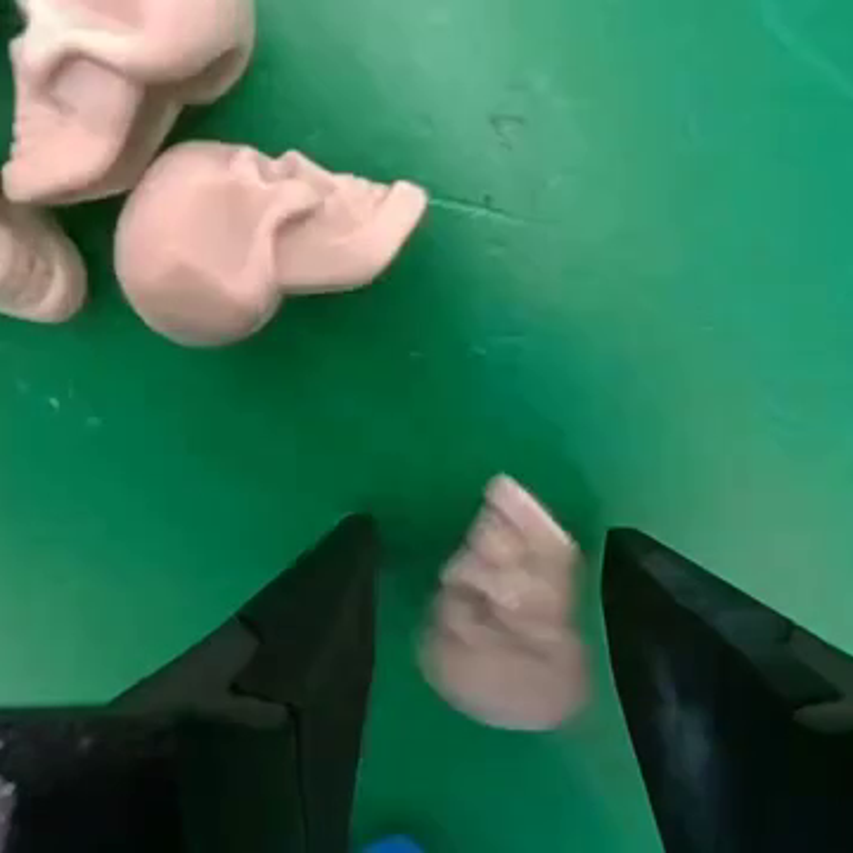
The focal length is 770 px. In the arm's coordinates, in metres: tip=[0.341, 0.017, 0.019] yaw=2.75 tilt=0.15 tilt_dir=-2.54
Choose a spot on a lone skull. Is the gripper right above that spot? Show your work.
Lone skull: pixel (486, 550)
Going straight down, the gripper lands at: (492, 558)
Offset right in the image ≈ -0.001 m
Offset up in the image ≈ 0.003 m
Image right, in the arm's axes = (cos(yaw), sin(yaw)) = (cos(2.75), sin(2.75)) = (-0.924, 0.382)
Image up, in the arm's axes = (-sin(yaw), cos(yaw)) = (-0.382, -0.924)
Move = offset right × image right + offset up × image up = -0.001 × (-0.924, 0.382) + 0.003 × (-0.382, -0.924) = (0.000, -0.003) m
New position = tip + move = (0.341, 0.017) + (0.000, -0.003) = (0.341, 0.014) m
Distance to move = √(0.000² + (-0.003)²) = 0.003 m
Lined up (within 0.02 m)? 0.003 < 0.02, so yes
